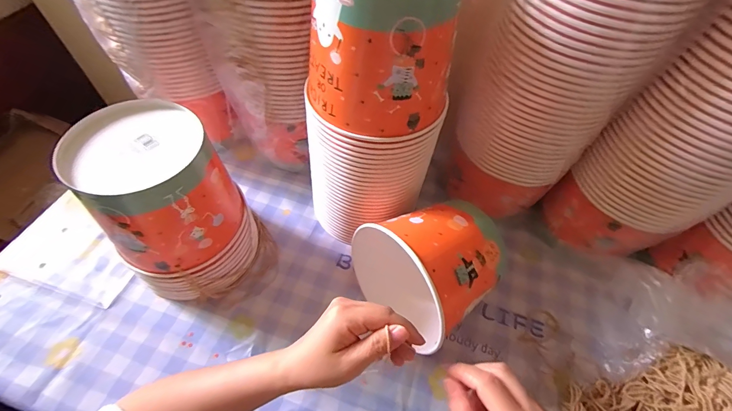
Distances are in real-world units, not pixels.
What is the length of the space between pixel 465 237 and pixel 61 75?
1177 mm

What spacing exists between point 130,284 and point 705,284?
2.532 feet

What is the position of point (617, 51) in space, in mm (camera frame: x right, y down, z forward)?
(216, -132, 295)

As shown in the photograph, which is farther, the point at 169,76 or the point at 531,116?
the point at 169,76

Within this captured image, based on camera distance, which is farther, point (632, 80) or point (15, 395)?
point (15, 395)

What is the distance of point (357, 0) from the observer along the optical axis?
0.882 ft

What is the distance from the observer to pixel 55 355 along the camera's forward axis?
1.359 ft

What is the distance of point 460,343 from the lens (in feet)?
1.53

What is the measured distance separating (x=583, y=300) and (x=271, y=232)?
1.561ft

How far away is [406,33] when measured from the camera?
28.1 cm

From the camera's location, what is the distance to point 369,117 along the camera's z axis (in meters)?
0.34

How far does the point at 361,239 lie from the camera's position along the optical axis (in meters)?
0.43

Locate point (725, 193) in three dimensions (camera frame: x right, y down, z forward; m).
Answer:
(0.375, -0.012, 0.360)

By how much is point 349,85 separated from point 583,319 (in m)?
0.46

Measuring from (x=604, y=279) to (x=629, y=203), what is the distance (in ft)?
0.52

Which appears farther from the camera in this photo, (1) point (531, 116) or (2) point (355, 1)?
(1) point (531, 116)

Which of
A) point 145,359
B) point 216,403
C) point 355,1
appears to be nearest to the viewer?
point 355,1

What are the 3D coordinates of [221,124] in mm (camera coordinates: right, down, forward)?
(-237, -132, 564)

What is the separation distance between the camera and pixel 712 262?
1.427 feet

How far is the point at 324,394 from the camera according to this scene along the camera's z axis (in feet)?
1.35

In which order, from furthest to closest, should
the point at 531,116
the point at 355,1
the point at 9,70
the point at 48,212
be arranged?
the point at 9,70, the point at 48,212, the point at 531,116, the point at 355,1

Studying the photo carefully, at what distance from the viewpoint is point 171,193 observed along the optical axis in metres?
0.33

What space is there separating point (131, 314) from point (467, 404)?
425 mm
